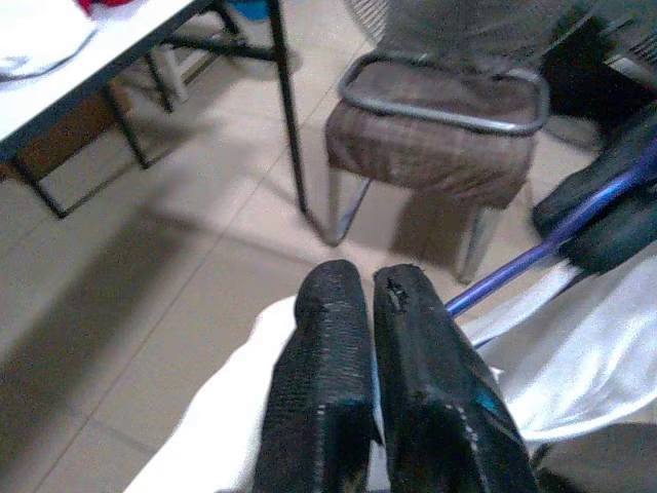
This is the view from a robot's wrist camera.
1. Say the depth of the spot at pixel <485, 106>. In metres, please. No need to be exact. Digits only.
0.89
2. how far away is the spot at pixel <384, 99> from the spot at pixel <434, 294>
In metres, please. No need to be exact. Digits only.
0.88
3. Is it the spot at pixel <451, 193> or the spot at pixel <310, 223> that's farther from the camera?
spot at pixel <310, 223>
